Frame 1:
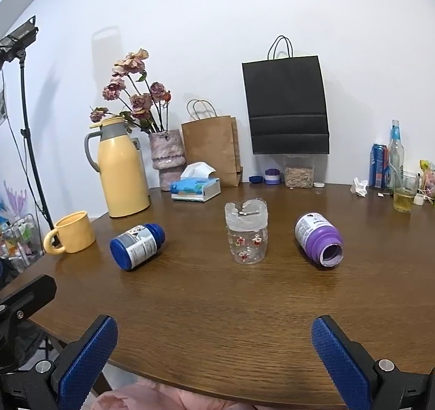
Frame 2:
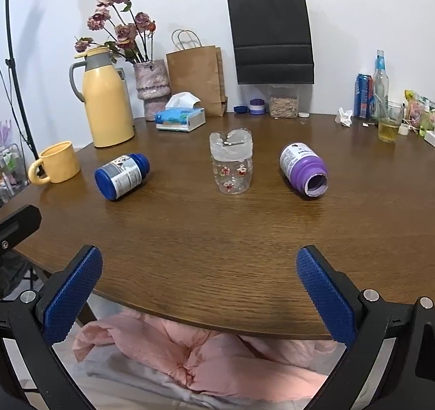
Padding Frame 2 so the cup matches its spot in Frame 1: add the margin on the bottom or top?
Top
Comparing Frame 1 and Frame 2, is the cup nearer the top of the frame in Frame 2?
Yes
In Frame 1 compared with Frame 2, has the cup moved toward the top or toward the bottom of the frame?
Toward the bottom
